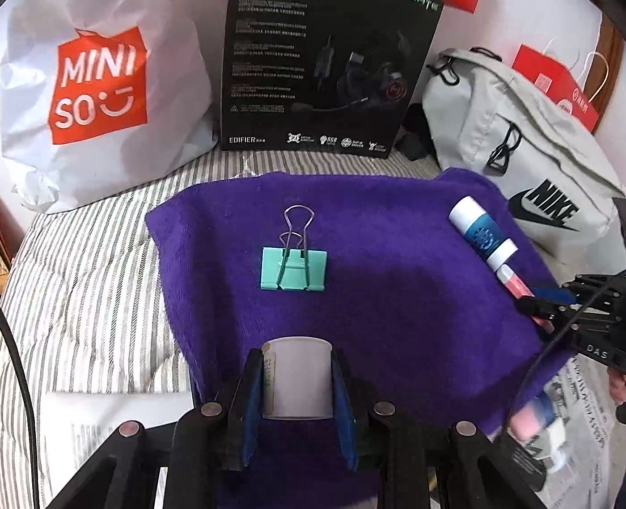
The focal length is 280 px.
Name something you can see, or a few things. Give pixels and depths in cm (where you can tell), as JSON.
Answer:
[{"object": "grey Nike bag", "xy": [524, 155]}, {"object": "small white cylinder", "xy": [298, 379], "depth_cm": 9.2}, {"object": "bottle", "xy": [482, 234], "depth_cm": 22.7}, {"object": "purple towel", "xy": [390, 290], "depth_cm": 19.4}, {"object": "white Miniso bag", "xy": [95, 93]}, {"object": "black Edifier box", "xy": [323, 61], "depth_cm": 22.4}]

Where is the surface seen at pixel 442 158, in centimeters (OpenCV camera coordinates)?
(17.9, -13.6, 33.5)

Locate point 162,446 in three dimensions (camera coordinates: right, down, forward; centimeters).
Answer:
(-4.2, 5.3, 5.5)

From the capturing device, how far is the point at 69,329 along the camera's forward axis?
0.428 feet

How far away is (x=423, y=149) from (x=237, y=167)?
0.862ft

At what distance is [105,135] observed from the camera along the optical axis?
0.499 ft

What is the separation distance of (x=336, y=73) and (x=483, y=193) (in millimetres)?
206

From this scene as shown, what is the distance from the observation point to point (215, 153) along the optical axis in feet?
0.919

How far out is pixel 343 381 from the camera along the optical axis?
8.6 centimetres

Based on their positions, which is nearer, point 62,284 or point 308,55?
point 62,284

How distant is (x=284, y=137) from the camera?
0.944 feet

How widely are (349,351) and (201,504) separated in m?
0.132

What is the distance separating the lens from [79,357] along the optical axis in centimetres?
12.1

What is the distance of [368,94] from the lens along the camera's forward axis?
0.261 meters

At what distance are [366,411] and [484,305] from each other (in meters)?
0.189

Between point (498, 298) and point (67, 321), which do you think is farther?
point (498, 298)

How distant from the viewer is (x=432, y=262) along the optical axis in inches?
8.73
